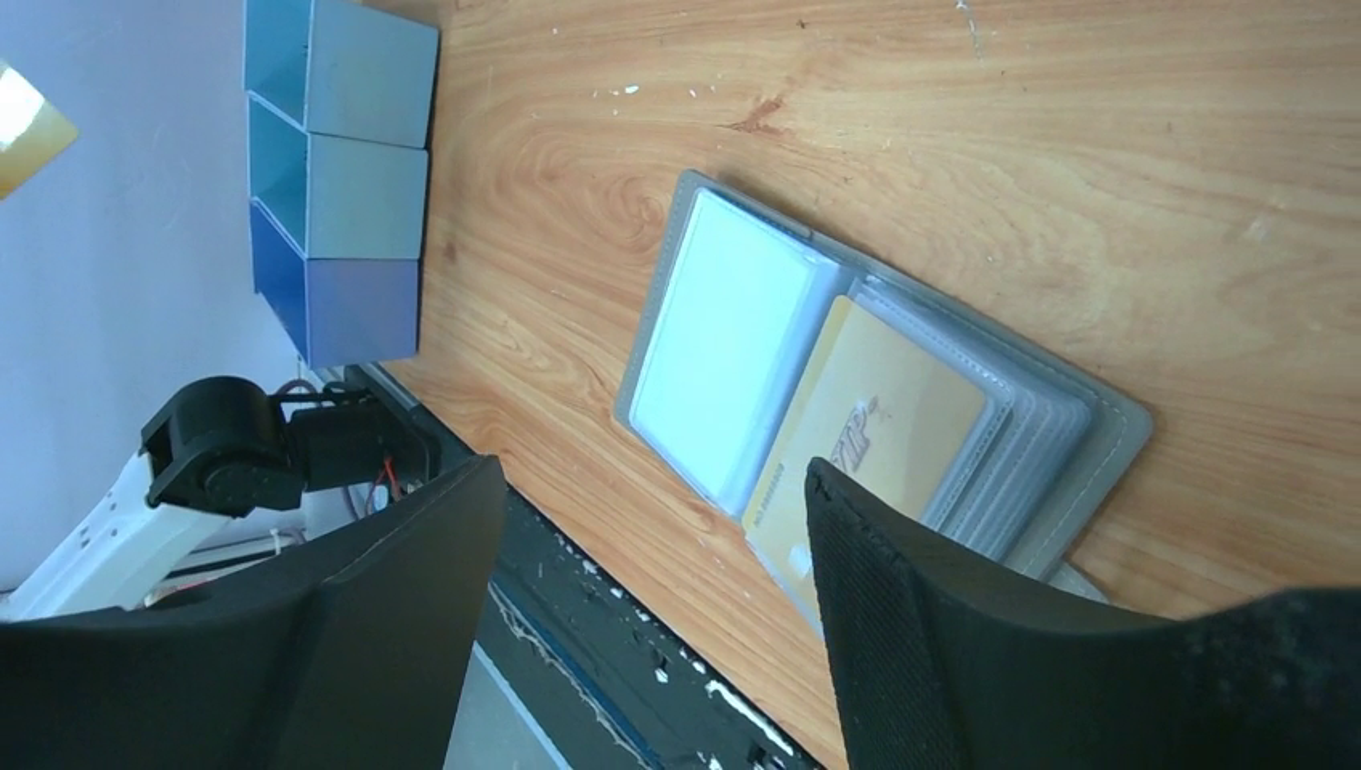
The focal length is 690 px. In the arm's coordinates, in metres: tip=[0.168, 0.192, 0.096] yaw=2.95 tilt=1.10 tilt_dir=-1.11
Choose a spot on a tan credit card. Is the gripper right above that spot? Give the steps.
Tan credit card: pixel (886, 408)
Going straight down, the gripper lands at: (839, 439)
Offset right in the image ≈ 0.015 m
Offset up in the image ≈ 0.010 m
Image right, in the arm's axes = (cos(yaw), sin(yaw)) = (cos(2.95), sin(2.95)) = (-0.982, 0.190)
Image up, in the arm's axes = (-sin(yaw), cos(yaw)) = (-0.190, -0.982)
Move = offset right * image right + offset up * image up = 0.015 * (-0.982, 0.190) + 0.010 * (-0.190, -0.982) = (-0.017, -0.007) m
Goal = tip + move = (0.168, 0.192) + (-0.017, -0.007) = (0.151, 0.185) m
Length of the move = sqrt((-0.017)^2 + (-0.007)^2) = 0.018 m
Lined up (within 0.02 m)? 0.018 < 0.02, so yes
